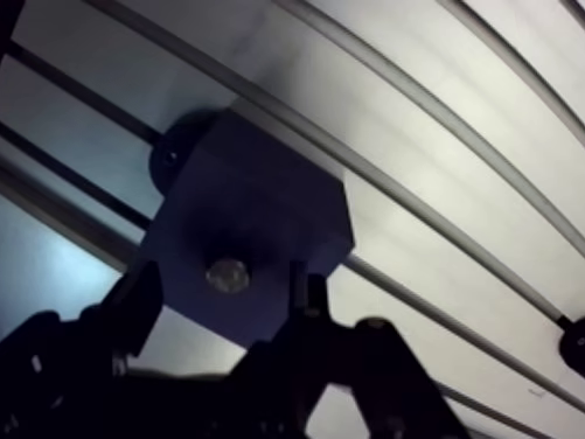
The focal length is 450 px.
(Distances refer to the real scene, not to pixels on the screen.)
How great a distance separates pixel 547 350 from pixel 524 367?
0.026 meters

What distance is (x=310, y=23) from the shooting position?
0.209 metres

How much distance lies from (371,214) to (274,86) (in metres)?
0.089

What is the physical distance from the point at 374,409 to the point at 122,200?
19.7 centimetres

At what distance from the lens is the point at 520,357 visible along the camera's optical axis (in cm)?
29.6

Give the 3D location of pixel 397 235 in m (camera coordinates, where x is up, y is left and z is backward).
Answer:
(-0.009, -0.061, -0.255)

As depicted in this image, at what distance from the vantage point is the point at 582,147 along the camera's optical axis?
224 millimetres

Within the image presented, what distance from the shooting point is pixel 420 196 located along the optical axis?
244 mm

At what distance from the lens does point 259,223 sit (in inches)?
6.95

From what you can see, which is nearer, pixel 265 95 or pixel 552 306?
pixel 265 95

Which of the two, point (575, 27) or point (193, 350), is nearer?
point (575, 27)

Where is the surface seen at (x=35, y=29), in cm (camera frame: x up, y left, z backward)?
(10.8, 14.5, -20.5)

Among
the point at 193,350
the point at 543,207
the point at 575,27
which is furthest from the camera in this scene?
the point at 193,350

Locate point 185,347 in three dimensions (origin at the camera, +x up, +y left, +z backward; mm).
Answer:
(-85, 72, -285)

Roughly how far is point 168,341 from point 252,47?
0.632ft

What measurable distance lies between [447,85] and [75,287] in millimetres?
254

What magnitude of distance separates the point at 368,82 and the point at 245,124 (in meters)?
0.065

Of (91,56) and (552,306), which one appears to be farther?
(552,306)

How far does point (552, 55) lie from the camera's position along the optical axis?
0.665 ft

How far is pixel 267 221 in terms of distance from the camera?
176 millimetres

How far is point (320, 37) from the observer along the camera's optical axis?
8.21 inches

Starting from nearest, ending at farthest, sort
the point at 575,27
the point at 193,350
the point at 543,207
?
the point at 575,27 → the point at 543,207 → the point at 193,350

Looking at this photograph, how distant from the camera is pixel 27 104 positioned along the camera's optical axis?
0.225 metres
